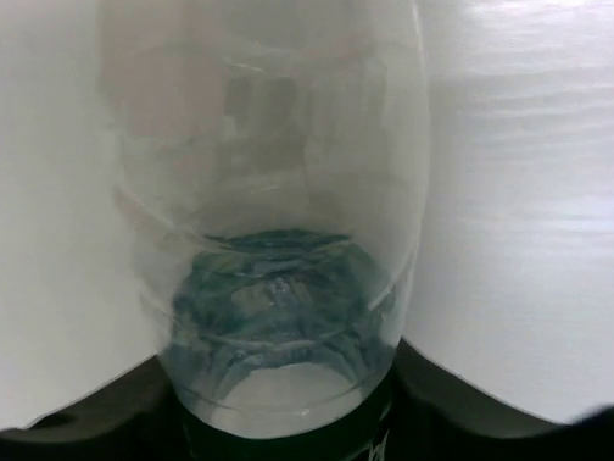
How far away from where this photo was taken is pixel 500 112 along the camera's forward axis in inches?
4.69

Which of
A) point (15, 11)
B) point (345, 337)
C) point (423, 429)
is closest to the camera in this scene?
point (423, 429)

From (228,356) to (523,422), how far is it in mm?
54

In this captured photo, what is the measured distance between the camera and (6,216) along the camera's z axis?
0.157m

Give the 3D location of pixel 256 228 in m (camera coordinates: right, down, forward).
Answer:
(-0.014, 0.000, 0.133)

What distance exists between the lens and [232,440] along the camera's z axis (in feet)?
0.275

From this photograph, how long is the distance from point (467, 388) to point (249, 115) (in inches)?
3.21

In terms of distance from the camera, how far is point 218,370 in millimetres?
94

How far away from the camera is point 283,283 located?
0.104 meters

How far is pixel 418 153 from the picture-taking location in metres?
0.123

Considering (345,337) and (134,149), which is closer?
(345,337)

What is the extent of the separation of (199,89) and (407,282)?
0.080 m

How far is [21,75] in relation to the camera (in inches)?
5.19

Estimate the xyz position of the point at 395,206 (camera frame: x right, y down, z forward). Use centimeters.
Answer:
(2.4, -0.6, 13.0)

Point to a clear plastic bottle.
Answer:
(272,179)

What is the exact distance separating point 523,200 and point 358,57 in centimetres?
5.8

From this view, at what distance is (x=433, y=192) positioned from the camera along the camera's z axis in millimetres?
131
